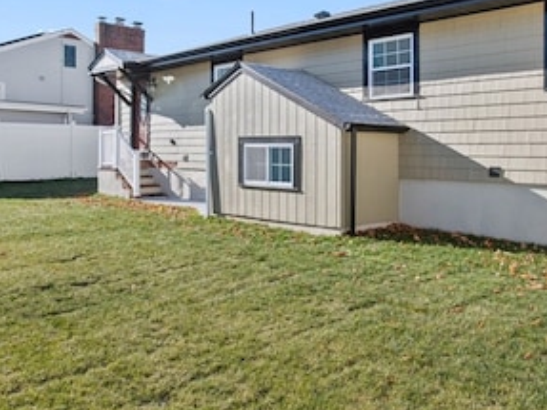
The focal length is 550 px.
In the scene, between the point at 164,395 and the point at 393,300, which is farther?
the point at 393,300

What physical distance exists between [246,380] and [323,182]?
18.0 ft

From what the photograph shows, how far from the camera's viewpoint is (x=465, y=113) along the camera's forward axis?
9174mm

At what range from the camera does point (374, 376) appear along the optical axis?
13.9 feet

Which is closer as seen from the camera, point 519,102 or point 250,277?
point 250,277

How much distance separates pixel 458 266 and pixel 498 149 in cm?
261

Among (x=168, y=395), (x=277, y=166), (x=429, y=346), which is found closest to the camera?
(x=168, y=395)

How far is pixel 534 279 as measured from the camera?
6.68 metres

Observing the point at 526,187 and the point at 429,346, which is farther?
the point at 526,187

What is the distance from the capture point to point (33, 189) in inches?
641

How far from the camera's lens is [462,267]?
717 cm

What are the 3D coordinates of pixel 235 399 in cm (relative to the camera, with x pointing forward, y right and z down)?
(388, -25, 130)

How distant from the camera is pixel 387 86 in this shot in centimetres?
1026

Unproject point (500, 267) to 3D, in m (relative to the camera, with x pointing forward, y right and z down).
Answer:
(7.16, 2.93, 0.79)

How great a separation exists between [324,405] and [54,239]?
6.39 m

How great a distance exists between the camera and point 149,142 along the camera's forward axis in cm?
1582

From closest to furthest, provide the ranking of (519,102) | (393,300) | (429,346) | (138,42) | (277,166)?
(429,346) < (393,300) < (519,102) < (277,166) < (138,42)

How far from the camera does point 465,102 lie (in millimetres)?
9171

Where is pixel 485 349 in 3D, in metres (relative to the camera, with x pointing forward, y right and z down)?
(4.67, 1.76, 1.19)

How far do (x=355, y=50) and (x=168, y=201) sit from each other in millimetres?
5995

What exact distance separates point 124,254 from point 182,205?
5.12m

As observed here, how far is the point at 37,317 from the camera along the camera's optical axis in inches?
212

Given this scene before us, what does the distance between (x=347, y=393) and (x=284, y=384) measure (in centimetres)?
46
